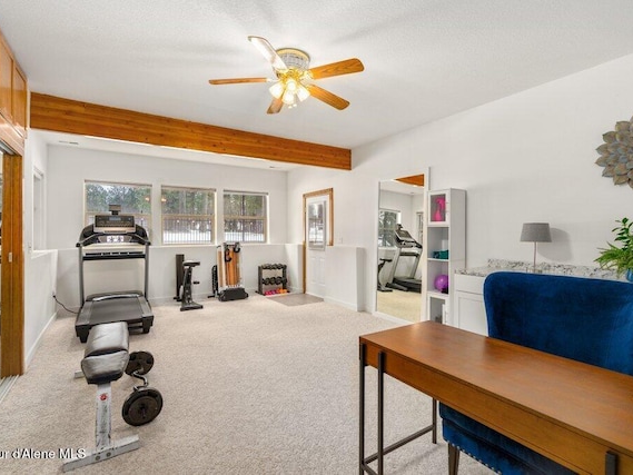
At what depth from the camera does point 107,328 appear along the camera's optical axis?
8.65 feet

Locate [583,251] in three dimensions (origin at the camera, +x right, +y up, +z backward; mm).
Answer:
(2444, -132, -2924)

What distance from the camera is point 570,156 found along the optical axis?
303 cm

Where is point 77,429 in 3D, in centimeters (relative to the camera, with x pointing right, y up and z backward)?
(-163, -132, -228)

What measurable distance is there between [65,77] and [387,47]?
3029 millimetres

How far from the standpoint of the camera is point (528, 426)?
1.02 metres

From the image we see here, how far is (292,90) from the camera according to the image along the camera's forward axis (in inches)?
105

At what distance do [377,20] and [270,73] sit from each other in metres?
1.24

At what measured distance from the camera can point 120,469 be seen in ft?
6.20

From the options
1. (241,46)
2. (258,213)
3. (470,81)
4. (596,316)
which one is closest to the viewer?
(596,316)

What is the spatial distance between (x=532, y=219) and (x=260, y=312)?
4.10 metres

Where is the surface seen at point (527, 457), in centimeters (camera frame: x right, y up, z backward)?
(83, -87, -127)

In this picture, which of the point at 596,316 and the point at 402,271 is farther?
the point at 402,271

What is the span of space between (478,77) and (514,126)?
778mm

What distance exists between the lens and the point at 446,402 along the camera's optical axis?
128cm

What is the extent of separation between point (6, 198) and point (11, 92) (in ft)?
2.91

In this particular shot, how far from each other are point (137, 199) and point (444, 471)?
21.2ft

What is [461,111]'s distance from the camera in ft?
13.1

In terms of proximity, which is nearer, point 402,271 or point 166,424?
point 166,424

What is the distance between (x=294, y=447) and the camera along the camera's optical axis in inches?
80.8

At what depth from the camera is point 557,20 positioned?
224cm

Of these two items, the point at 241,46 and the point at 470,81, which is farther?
the point at 470,81

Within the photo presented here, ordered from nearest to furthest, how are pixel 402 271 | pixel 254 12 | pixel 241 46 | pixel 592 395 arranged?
pixel 592 395
pixel 254 12
pixel 241 46
pixel 402 271
